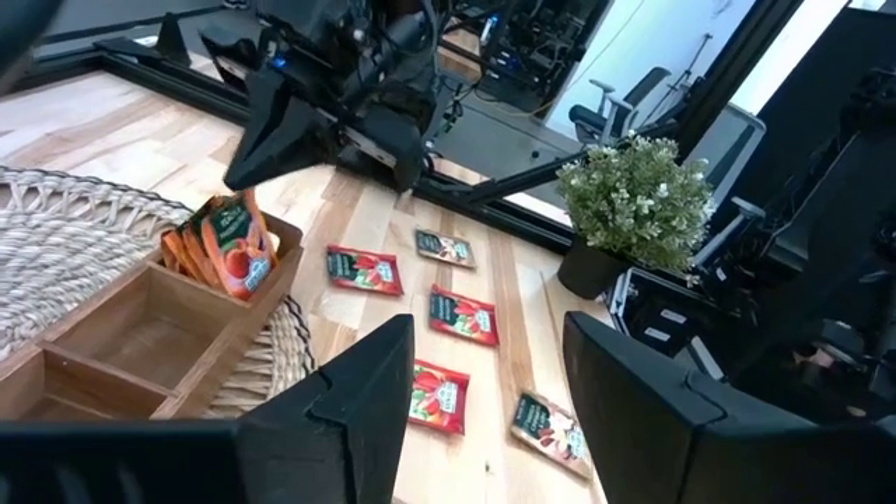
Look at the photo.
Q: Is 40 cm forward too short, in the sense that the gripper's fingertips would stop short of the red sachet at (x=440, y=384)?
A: no
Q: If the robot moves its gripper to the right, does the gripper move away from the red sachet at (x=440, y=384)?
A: yes
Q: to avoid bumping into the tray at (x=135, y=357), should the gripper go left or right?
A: right
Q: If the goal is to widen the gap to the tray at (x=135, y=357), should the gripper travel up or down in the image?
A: up
